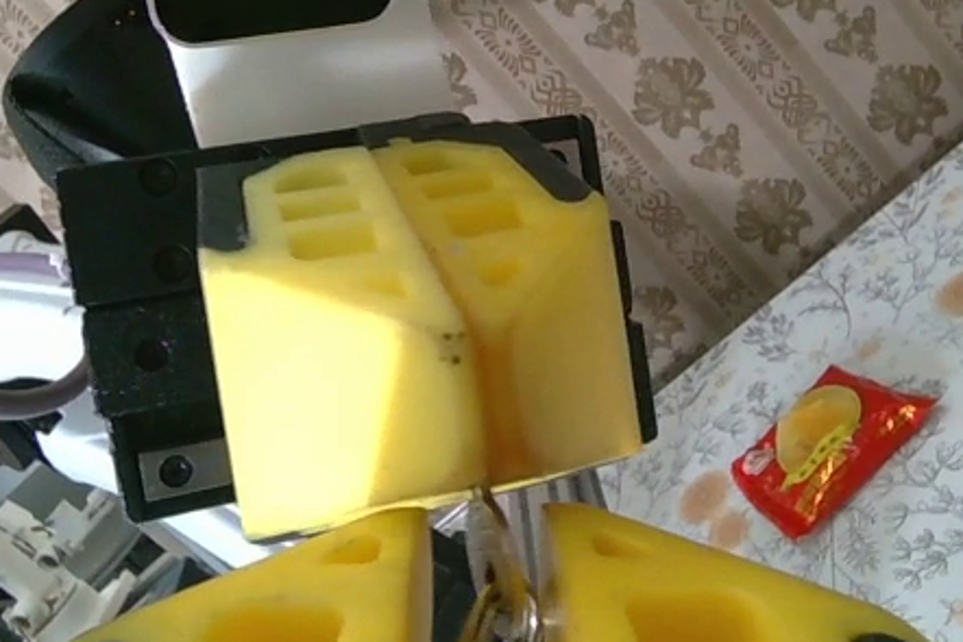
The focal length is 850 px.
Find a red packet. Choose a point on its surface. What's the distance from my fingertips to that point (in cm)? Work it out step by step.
Where the fingertips would meet: at (485, 545), depth ≈ 9.3 cm
Red packet: at (848, 423), depth ≈ 46.7 cm
Forward = object depth − fingertip depth = 46.7 − 9.3 = 37.4 cm
Right of the fingertips ≈ 20.5 cm
Down from the fingertips ≈ 7.6 cm
Straight-line distance = √(forward² + right² + down²) = √(37.4² + 20.5² + 7.6²) = 43.3 cm
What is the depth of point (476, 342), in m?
0.079
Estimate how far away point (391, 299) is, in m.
0.084
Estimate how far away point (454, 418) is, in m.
0.078
